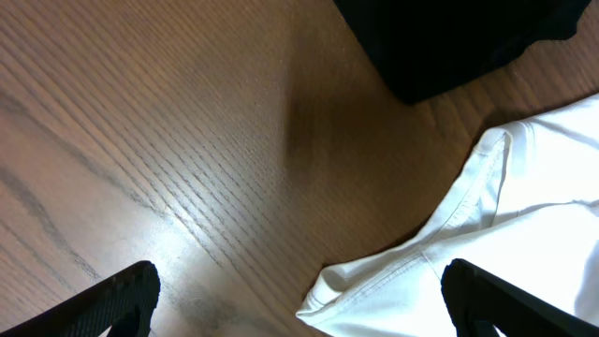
Query: Report fingertip-to-white cloth located at <515, 220> range. Answer in metres.
Result: 0.198 m
